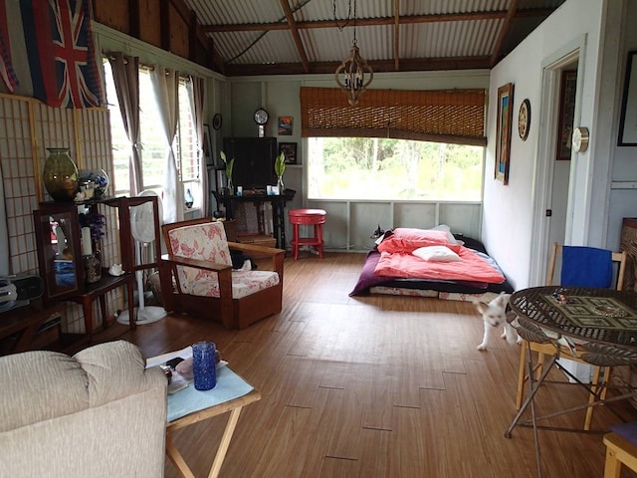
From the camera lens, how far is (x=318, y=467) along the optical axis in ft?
7.76

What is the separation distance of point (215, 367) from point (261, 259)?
4.91 metres

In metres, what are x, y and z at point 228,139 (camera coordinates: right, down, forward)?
(-1.20, -1.32, 6.70)

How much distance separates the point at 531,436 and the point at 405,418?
646mm

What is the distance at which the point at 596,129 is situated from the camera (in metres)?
3.01

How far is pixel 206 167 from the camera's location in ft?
21.1

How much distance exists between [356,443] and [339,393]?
0.52 m

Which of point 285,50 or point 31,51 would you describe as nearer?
point 31,51

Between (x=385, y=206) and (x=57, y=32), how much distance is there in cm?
469

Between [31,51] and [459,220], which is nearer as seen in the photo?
[31,51]

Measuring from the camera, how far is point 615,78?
2.94 metres

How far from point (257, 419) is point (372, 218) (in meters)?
4.78

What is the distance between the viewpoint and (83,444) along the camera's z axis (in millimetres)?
1292

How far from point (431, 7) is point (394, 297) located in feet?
10.9

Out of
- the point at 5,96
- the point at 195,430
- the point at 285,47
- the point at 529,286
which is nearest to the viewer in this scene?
the point at 195,430

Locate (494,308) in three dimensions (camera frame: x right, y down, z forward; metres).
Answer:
(1.23, 0.49, 3.53)

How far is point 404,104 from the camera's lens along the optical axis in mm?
6820

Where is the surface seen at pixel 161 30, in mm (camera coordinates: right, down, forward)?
(-1680, -2234, 5379)

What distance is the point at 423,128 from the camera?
685cm

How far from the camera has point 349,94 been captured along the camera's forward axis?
4.42 meters

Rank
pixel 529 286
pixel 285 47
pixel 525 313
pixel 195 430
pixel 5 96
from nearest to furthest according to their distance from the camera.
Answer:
1. pixel 525 313
2. pixel 195 430
3. pixel 5 96
4. pixel 529 286
5. pixel 285 47

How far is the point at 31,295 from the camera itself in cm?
299

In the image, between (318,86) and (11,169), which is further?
(318,86)
